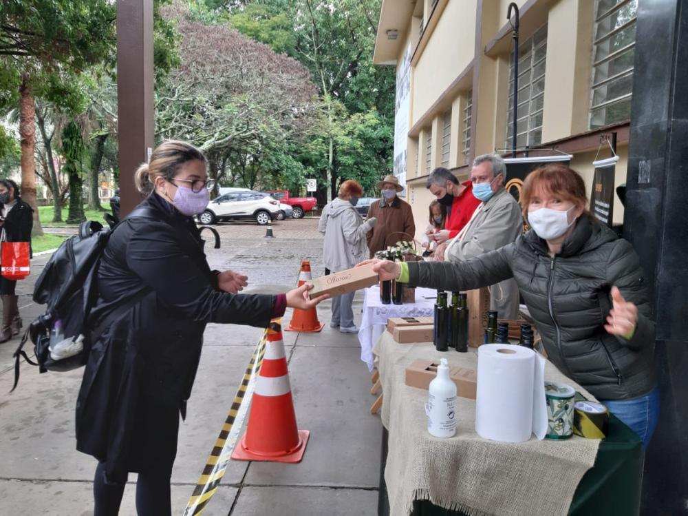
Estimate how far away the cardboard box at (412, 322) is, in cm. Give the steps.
Endpoints: (386, 327), (432, 319)
Physical span ≈ 27.2 cm
Span in pixels = √((432 - 386)² + (327 - 319)²) = 47 px
Focal length ≈ 530 px
Depth = focal length × physical span / span in pixels = 530 × 27.2 / 47 = 306.7 cm
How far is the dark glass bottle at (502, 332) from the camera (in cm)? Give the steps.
Endpoints: (502, 321), (502, 343)
Physical span ≈ 9.3 cm
Span in pixels = 343 - 321 = 22 px
Depth = focal length × physical span / span in pixels = 530 × 9.3 / 22 = 224.0 cm
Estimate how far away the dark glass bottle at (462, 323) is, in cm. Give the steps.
Endpoints: (463, 293), (461, 352)
Physical span ≈ 30.4 cm
Span in pixels = √((463 - 461)² + (352 - 293)²) = 59 px
Depth = focal length × physical span / span in pixels = 530 × 30.4 / 59 = 273.1 cm
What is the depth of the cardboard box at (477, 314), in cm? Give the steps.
Endpoints: (474, 289), (477, 348)
Physical span ≈ 31.2 cm
Span in pixels = √((477 - 474)² + (348 - 289)²) = 59 px
Depth = focal length × physical span / span in pixels = 530 × 31.2 / 59 = 280.3 cm
